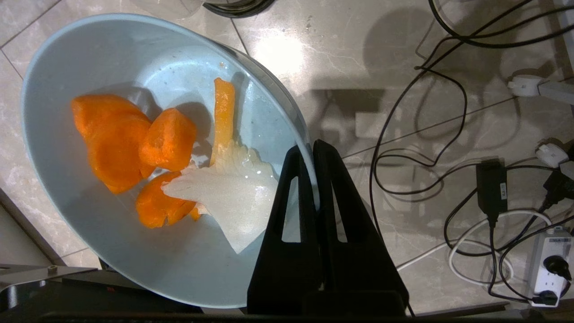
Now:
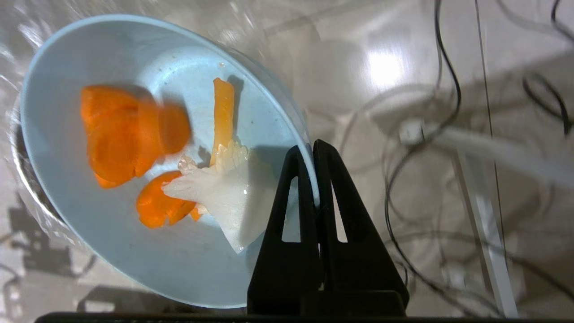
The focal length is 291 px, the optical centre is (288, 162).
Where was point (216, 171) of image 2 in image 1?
moved
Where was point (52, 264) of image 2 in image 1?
hidden
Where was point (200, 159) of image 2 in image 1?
moved
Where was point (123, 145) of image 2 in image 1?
moved
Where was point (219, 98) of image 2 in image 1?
moved
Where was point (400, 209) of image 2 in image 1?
[456, 27]
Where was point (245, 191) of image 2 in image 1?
moved
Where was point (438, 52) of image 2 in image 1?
out of view
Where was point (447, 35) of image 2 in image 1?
out of view
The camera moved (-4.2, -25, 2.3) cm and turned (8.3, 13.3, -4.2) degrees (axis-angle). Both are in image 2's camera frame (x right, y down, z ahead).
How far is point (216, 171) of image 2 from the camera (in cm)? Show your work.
Match in image 1: it moved, so can't triangulate
Estimated depth ≈ 12.8 cm
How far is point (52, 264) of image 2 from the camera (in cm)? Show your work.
Match in image 1: hidden, so can't triangulate
Estimated depth ≈ 63.2 cm
